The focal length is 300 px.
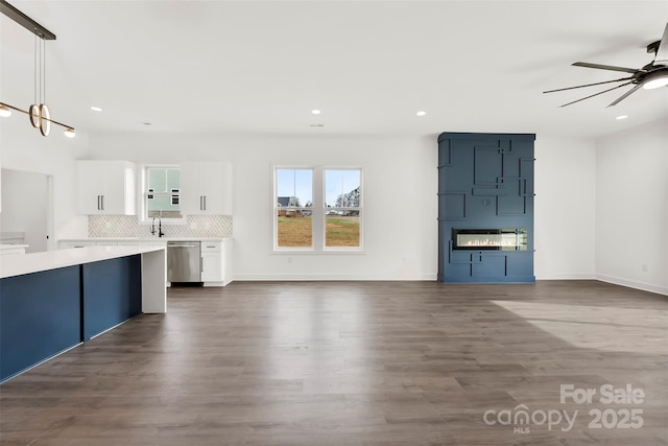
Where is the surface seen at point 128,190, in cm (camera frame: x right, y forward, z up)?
(-391, 580, 62)

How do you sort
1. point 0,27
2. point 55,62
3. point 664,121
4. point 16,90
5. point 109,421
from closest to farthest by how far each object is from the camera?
point 109,421, point 0,27, point 55,62, point 16,90, point 664,121

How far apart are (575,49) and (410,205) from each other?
11.6 feet

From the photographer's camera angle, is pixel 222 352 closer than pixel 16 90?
Yes

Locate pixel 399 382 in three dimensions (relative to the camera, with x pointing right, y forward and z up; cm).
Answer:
(47, 219, -115)

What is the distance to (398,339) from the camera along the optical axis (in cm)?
300

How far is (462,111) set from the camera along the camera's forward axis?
4.65 m

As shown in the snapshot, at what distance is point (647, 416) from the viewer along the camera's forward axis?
1.83 metres

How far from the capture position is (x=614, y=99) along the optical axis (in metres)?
4.22

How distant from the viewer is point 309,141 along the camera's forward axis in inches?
240

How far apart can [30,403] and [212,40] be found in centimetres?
307

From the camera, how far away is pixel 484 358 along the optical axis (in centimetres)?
258

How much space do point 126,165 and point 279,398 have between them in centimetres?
561

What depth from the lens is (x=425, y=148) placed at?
6129 mm

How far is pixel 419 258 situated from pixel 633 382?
3.97m

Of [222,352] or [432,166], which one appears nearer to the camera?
[222,352]

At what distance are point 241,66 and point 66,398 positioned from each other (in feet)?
10.5

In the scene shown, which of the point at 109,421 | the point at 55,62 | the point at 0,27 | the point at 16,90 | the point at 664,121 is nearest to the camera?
the point at 109,421

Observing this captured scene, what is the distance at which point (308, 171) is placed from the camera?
20.4 feet

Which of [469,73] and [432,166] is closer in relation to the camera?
[469,73]

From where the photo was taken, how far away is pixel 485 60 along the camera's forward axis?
10.3ft

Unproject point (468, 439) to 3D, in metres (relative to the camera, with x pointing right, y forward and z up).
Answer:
(0.72, 1.62, -1.15)

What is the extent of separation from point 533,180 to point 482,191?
1.07 metres
